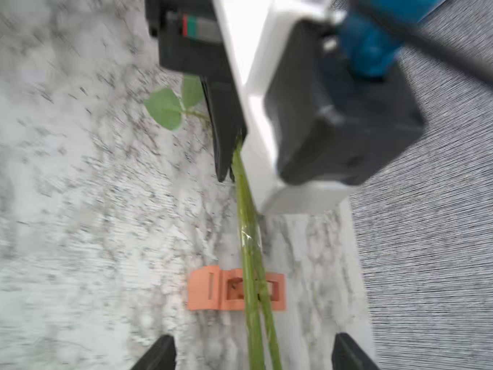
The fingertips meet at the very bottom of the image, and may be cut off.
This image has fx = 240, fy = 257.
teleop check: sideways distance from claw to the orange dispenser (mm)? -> left 47
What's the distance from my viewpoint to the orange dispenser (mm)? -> 267
